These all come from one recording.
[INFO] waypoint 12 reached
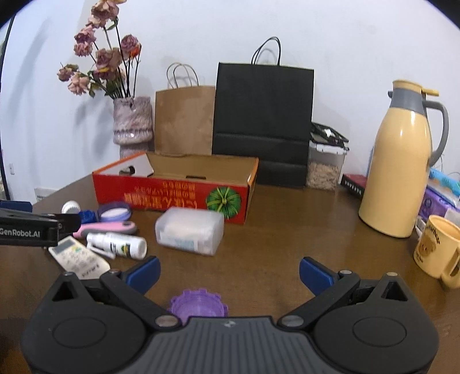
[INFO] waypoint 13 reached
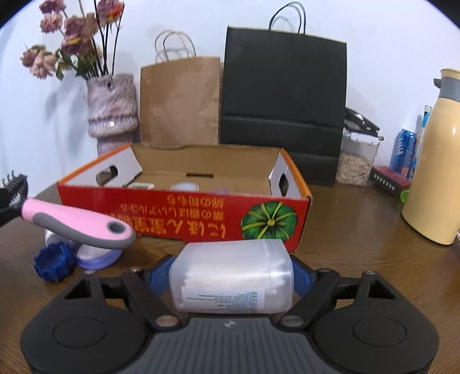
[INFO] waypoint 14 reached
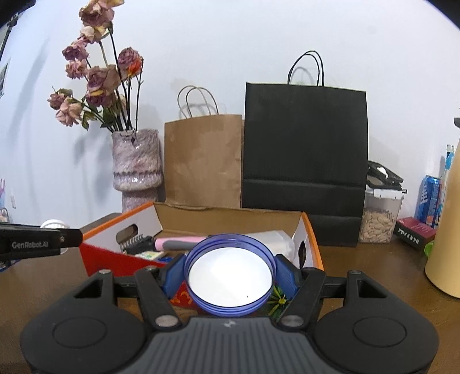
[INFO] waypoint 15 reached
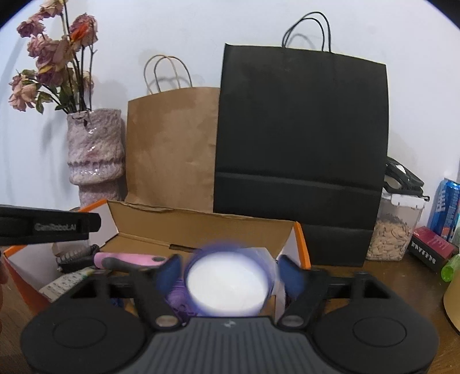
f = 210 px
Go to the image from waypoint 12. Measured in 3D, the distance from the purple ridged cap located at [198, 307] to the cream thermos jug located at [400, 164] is 40.2 cm.
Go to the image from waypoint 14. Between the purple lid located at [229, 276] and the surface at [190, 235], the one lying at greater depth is the surface at [190, 235].
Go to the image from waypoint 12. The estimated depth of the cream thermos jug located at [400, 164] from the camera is 29.9 cm.
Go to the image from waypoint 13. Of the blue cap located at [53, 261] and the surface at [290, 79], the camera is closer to the blue cap located at [53, 261].
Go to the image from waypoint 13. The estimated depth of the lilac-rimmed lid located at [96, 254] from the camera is 20.1 cm.
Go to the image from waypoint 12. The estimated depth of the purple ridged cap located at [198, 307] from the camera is 17.7 cm.
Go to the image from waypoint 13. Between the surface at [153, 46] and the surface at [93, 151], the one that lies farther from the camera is the surface at [93, 151].
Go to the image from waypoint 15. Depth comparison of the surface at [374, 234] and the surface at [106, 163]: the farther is the surface at [106, 163].
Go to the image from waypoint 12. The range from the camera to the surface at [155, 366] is 3.7 cm.
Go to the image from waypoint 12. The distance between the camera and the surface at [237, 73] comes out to 48.2 cm.
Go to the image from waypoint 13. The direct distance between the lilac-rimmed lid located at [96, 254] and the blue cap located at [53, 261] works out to 6.2 cm.
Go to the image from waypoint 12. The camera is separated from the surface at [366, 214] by 38.7 cm.
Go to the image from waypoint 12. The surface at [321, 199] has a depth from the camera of 49.9 cm.
